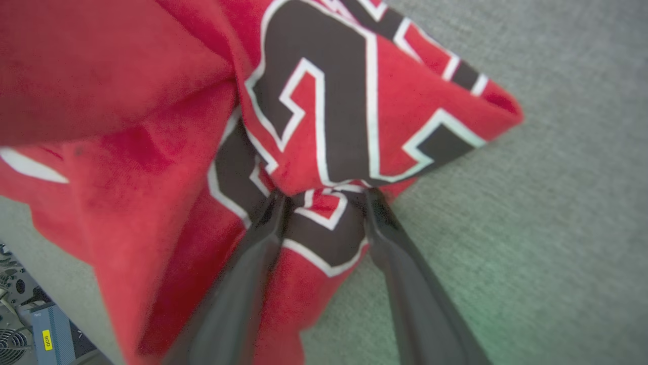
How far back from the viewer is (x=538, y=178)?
0.066m

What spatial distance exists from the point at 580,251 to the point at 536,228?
12 mm

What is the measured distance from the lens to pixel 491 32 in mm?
65

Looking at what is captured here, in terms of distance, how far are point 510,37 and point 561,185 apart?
0.136ft

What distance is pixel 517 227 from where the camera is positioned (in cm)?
6.9

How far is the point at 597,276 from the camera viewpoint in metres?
0.062

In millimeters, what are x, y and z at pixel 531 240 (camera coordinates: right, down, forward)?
(59, 17, 68)

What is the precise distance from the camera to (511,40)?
6.3 cm

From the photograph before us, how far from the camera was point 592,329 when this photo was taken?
0.062m

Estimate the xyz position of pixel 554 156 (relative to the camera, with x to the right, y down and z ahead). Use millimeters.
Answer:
(62, -6, 64)

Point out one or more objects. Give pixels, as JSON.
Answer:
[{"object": "garment", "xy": [126, 101]}, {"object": "yellow label", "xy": [47, 340]}]

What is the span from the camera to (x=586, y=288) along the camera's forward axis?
0.208 ft

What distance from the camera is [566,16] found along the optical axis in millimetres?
57

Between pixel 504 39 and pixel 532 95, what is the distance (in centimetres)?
1.7
